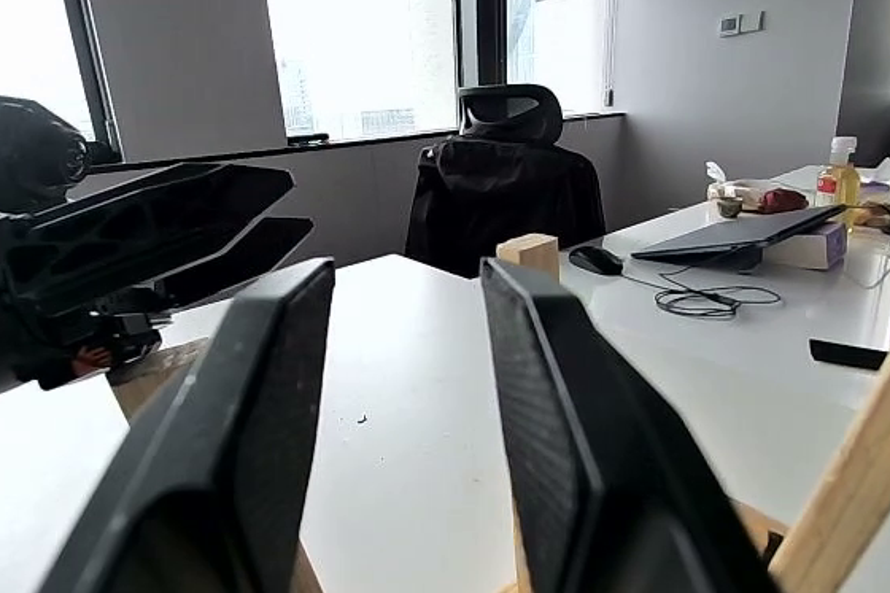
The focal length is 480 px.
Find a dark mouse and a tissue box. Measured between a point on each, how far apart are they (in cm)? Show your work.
Dark mouse: pixel (590, 258), depth ≈ 78.2 cm
Tissue box: pixel (816, 250), depth ≈ 69.7 cm
Gap across the image ≈ 29.6 cm
Depth gap = 78.2 - 69.7 = 8.5 cm
Total distance = √(gap across the image² + depth gap²) = √(29.6² + 8.5²) = 30.8 cm
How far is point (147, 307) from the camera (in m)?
0.18
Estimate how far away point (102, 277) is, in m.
0.15
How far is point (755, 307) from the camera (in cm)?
60.8
